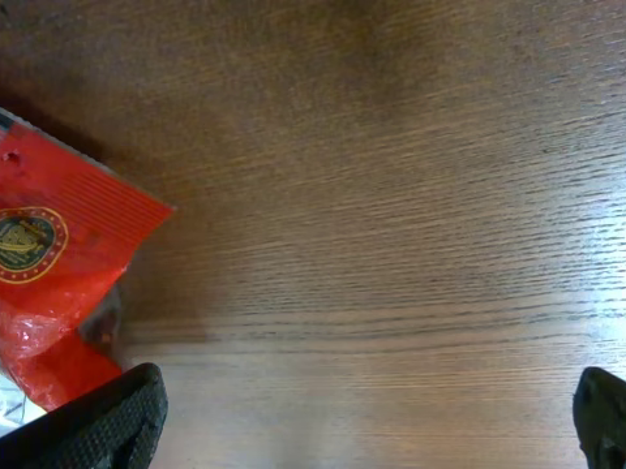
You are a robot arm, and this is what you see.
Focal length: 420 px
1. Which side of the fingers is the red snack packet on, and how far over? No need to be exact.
The side offset from the fingertips to the red snack packet works out to 11 cm left.
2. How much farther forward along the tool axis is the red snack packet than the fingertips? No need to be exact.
The approach depth from the fingertips to the red snack packet is about 6 cm.
